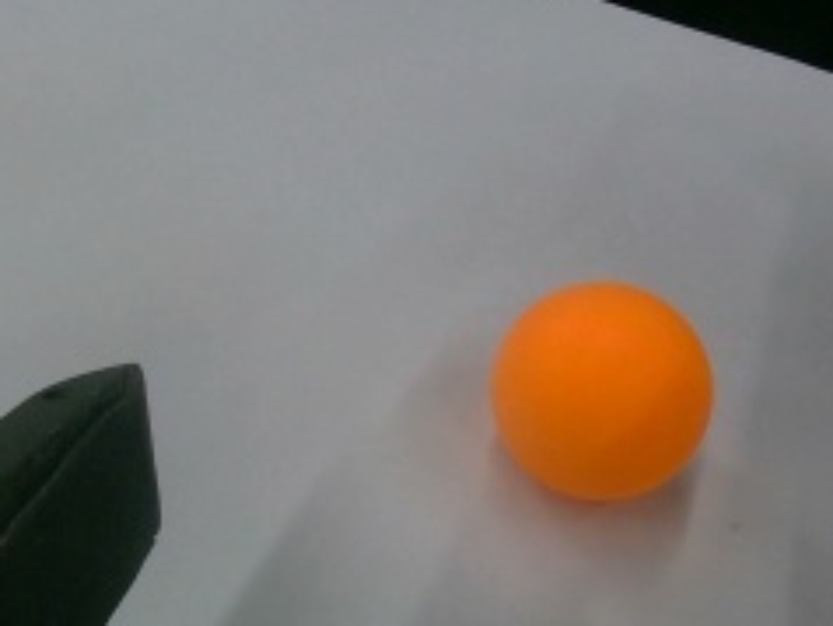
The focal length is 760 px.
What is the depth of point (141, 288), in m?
0.174
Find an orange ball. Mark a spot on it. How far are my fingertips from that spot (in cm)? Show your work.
Where the fingertips would meet: pixel (488, 397), depth: about 11.4 cm
Orange ball: pixel (600, 382), depth: about 12.4 cm
Ahead = object depth - fingertip depth = 12.4 - 11.4 = 1.0 cm
Right of the fingertips: about 1.9 cm
Down from the fingertips: about -0.2 cm
Total distance = sqrt(ahead^2 + right^2 + down^2) = sqrt(1.0^2 + 1.9^2 + (-0.2)^2) = 2.2 cm
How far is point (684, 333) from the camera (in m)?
0.131
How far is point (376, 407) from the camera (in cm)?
15.9
